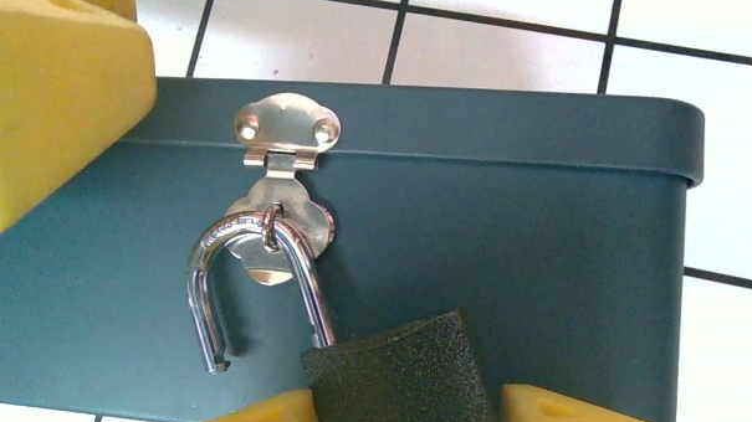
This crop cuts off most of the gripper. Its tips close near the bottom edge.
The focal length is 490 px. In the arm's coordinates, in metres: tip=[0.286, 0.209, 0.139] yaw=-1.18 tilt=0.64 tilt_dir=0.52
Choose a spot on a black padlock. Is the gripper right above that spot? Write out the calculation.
Black padlock: pixel (404, 406)
Spot straight below the gripper: (408, 413)
Gap right in the image ≈ 0.000 m
Gap up in the image ≈ 0.003 m
Image right, in the arm's axes = (cos(yaw), sin(yaw)) = (cos(-1.18), sin(-1.18)) = (0.381, -0.925)
Image up, in the arm's axes = (-sin(yaw), cos(yaw)) = (0.925, 0.381)
Move = gap right * image right + gap up * image up = 0.000 * (0.381, -0.925) + 0.003 * (0.925, 0.381) = (0.003, 0.001) m
New position = tip + move = (0.286, 0.209) + (0.003, 0.001) = (0.289, 0.210) m
Distance to move = sqrt(0.003^2 + 0.001^2) = 0.003 m
Lined up (within 0.02 m)? 0.003 < 0.02, so yes
